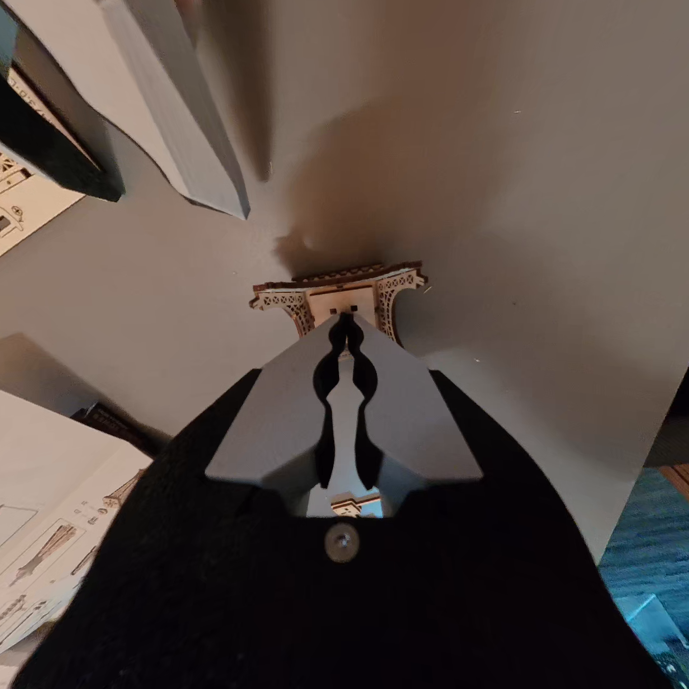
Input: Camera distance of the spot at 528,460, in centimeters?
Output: 6.8 centimeters
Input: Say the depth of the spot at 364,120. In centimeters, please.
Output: 11.5 centimeters
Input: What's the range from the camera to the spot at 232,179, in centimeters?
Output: 9.1 centimeters
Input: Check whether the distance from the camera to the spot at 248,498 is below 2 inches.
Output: No
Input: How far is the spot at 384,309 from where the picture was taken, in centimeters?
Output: 15.2 centimeters
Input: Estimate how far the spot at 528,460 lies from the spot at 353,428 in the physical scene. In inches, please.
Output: 6.8 inches
